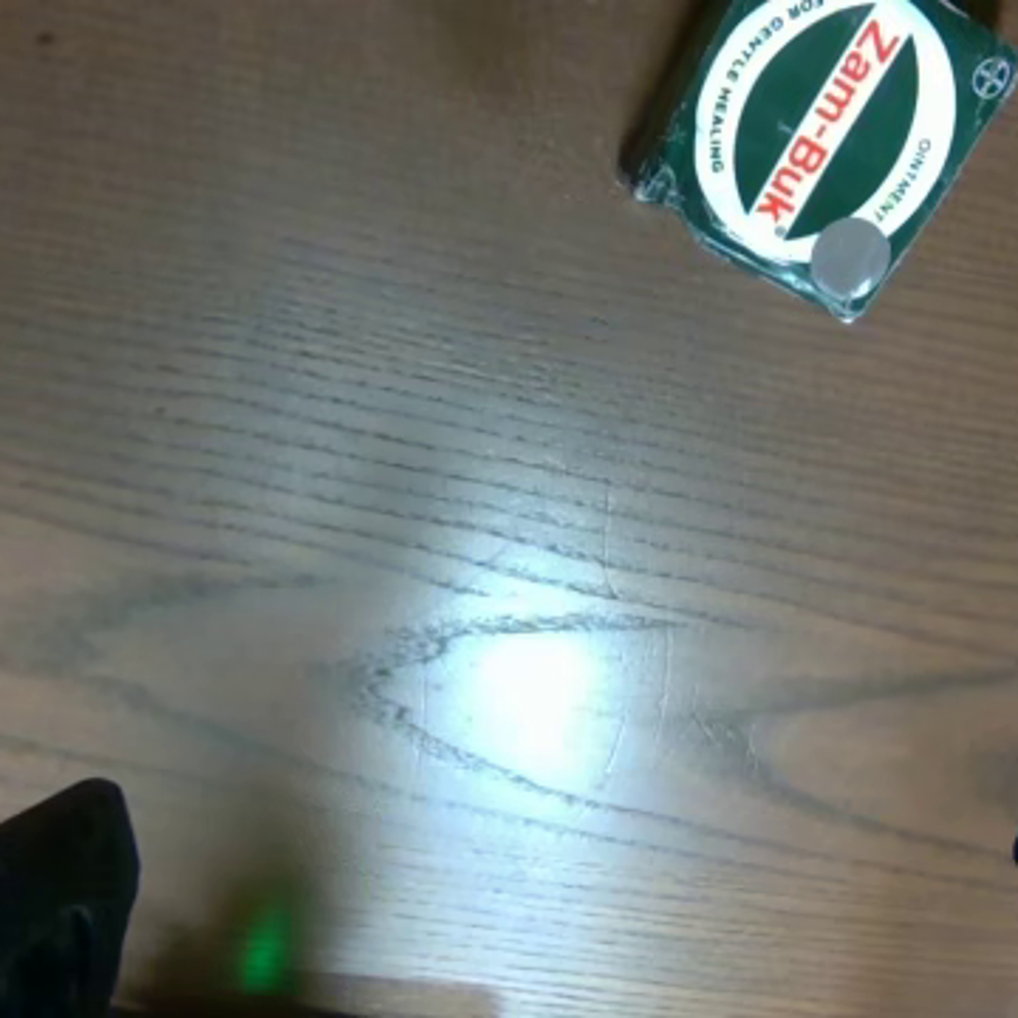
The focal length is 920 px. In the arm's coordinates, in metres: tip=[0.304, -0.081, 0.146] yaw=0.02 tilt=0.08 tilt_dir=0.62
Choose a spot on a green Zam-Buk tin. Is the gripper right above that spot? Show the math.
Green Zam-Buk tin: at (829, 103)
Spot straight below the gripper: (530, 396)
Error right in the picture: about 0.061 m
Error up in the picture: about 0.072 m
Picture right, in the arm's axes = (cos(yaw), sin(yaw)) = (cos(0.02), sin(0.02)) = (1.000, 0.020)
Picture up, in the arm's axes = (-sin(yaw), cos(yaw)) = (-0.020, 1.000)
Move = error right * picture right + error up * picture up = 0.061 * (1.000, 0.020) + 0.072 * (-0.020, 1.000) = (0.060, 0.073) m
Goal = tip + move = (0.304, -0.081) + (0.060, 0.073) = (0.364, -0.008) m
Distance to move = sqrt(0.060^2 + 0.073^2) = 0.094 m
Lined up (within 0.02 m)? 0.094 >= 0.02, so no
